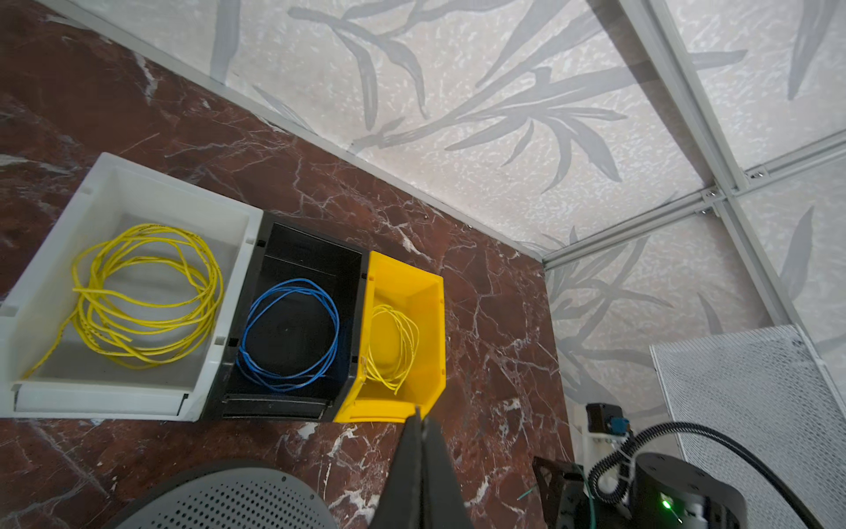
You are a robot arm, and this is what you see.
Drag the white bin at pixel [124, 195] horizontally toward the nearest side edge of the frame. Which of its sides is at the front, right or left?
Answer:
left
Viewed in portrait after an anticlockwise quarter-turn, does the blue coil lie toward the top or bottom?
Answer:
bottom
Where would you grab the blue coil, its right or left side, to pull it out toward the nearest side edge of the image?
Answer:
left
